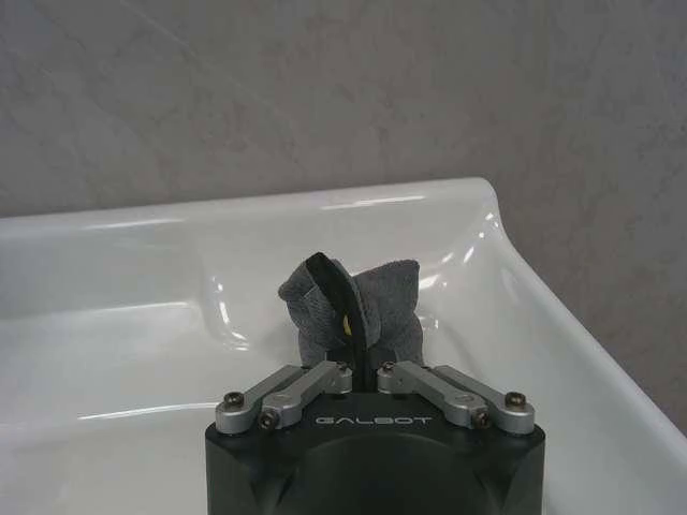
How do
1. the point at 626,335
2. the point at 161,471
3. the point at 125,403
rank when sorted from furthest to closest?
the point at 626,335
the point at 125,403
the point at 161,471

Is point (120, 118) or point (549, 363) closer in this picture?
point (549, 363)

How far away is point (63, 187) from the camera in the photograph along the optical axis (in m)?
0.286

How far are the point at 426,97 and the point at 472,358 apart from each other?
18.4cm

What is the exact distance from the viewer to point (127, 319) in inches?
11.93

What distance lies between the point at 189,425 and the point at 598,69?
37.7cm

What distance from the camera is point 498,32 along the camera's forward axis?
28.2 cm

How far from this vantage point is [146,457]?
237 mm

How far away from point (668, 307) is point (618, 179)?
0.722 ft

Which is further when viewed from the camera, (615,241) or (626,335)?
(626,335)

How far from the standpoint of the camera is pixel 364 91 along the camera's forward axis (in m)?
0.288

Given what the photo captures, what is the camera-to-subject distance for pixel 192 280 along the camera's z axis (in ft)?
1.003

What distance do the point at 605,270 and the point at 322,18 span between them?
0.377m

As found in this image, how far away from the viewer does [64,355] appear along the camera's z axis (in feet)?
0.913

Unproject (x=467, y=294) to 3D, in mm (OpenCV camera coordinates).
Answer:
(90, 24, 294)

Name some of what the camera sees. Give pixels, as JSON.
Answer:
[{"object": "dark grey towel", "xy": [393, 298]}]

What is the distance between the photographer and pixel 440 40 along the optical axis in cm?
27.8

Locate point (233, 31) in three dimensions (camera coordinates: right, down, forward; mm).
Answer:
(-64, -140, 253)
